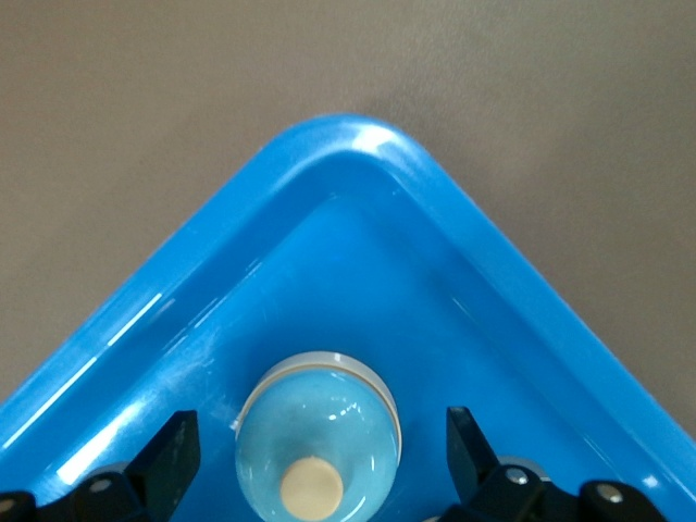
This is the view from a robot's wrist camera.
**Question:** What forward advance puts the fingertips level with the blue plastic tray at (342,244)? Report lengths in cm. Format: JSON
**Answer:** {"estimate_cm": 1.1}

